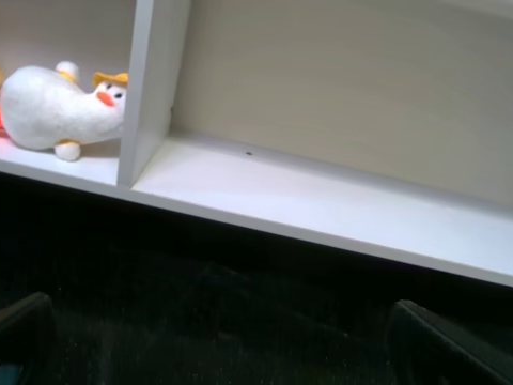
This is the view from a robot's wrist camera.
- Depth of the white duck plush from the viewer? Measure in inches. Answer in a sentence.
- Seen from the camera, the white duck plush lies at a depth of 12.2 inches.
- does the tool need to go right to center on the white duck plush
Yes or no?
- no
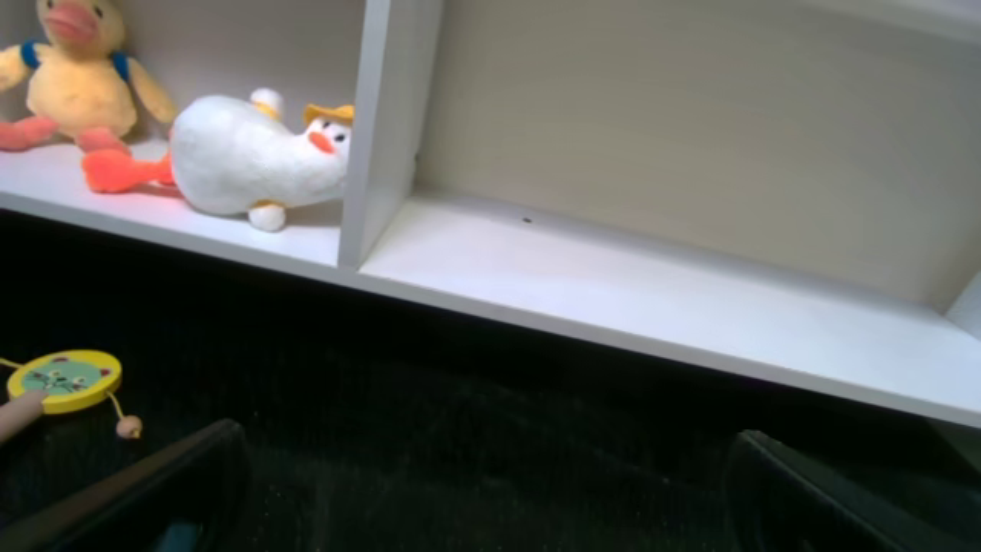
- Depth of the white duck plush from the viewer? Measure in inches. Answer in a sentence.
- Seen from the camera, the white duck plush lies at a depth of 12.2 inches.
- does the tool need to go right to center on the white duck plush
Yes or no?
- no
